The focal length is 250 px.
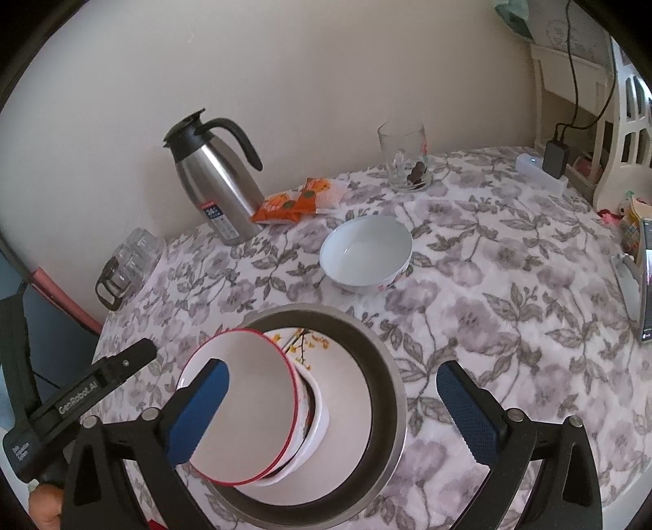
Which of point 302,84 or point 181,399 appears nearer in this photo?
point 181,399

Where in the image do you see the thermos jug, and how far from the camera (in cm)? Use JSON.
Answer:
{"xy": [216, 184], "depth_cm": 38.6}

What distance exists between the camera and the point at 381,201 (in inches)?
16.52

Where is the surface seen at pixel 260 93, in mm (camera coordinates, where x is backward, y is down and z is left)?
(-390, -401, 145)

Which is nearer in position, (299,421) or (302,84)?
(299,421)

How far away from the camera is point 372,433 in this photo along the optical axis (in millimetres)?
172

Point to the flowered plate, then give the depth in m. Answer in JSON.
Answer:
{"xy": [346, 387], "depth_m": 0.206}

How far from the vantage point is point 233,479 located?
0.114m

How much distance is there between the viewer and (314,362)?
24.5cm

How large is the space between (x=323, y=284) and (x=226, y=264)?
229 mm

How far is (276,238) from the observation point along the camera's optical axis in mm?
449

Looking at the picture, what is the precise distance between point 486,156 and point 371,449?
0.571m

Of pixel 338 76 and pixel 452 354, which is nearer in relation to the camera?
pixel 452 354

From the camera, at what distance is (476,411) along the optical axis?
0.220 feet

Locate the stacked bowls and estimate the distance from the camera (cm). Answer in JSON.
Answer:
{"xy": [245, 408], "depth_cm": 15.5}

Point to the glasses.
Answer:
(135, 253)

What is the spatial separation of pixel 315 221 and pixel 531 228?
0.371 meters

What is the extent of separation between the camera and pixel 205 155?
1.156 ft

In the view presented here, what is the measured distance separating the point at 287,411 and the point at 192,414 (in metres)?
0.077

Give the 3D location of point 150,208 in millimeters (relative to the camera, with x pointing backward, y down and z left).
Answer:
(-577, -233, 534)

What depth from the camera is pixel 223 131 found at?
17.34 inches
